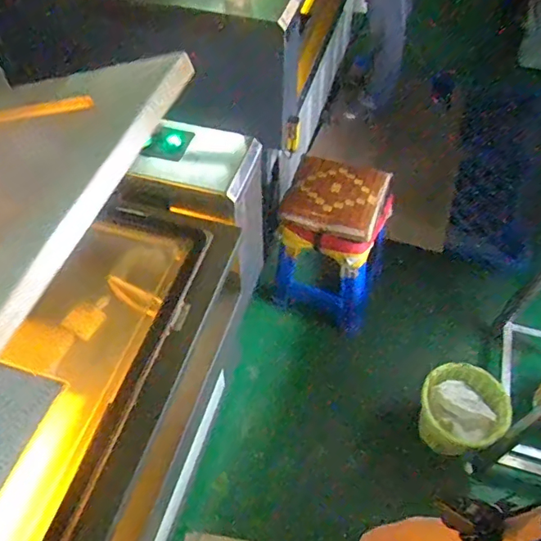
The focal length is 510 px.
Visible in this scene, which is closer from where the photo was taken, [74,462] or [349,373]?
[74,462]

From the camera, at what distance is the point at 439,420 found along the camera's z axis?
5.051 feet

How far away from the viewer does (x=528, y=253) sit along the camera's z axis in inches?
59.32

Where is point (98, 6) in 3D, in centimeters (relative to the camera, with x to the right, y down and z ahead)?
(-45.6, -70.0, 136.4)

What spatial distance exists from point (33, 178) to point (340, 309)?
1.25 meters

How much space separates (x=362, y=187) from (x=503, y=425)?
0.87 m

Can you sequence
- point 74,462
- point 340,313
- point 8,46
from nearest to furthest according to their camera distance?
point 74,462 → point 8,46 → point 340,313

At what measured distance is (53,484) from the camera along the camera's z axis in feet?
2.27

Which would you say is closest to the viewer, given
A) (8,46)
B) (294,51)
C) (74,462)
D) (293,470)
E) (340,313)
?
(74,462)

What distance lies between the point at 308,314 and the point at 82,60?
3.751 ft

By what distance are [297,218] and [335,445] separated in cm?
86.7

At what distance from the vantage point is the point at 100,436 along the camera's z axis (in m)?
0.70

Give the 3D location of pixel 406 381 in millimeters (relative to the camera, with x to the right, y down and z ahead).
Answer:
(510, 418, 1890)

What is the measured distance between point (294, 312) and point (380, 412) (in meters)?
0.49

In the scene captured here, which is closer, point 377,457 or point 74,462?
point 74,462

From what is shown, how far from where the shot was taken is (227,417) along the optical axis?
1.65 metres

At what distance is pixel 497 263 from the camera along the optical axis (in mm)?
1627

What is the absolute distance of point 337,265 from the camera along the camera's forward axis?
67.99 inches

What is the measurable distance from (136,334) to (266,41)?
0.91 metres

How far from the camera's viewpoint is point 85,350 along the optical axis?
3.327 ft

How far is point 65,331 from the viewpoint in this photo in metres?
1.05

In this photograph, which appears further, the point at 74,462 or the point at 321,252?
the point at 321,252

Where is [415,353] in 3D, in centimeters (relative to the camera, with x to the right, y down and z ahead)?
(56.0, 32.3, 194.8)
